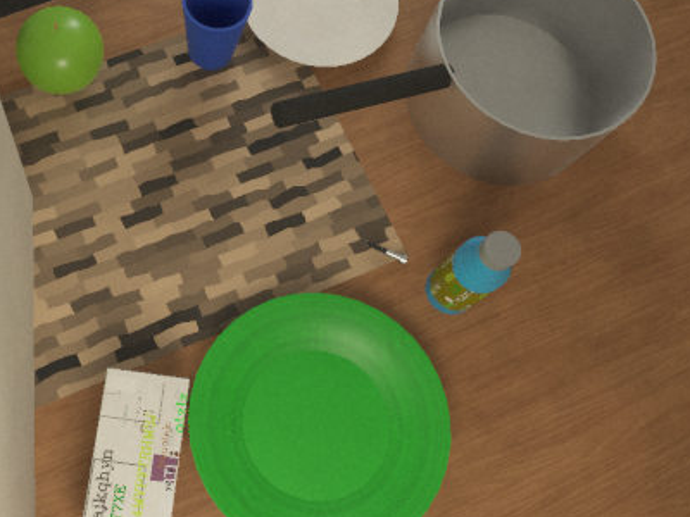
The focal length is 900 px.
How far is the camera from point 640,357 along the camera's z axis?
0.888 m

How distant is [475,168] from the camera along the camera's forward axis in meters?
0.887

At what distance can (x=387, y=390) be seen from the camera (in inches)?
32.31

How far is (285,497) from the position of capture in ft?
2.544

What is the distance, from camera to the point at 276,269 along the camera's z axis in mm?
837

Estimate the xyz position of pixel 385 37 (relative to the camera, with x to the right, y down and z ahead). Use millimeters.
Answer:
(39, -224, 917)

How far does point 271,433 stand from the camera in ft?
2.590

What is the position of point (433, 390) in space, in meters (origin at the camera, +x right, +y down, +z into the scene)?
(0.075, 0.115, 0.814)

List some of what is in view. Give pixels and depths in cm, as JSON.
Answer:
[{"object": "cup", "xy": [214, 9], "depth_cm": 86.1}, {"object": "plate", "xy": [319, 428], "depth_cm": 80.0}]

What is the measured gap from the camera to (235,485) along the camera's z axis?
2.495 ft

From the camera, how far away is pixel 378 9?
92.9 centimetres
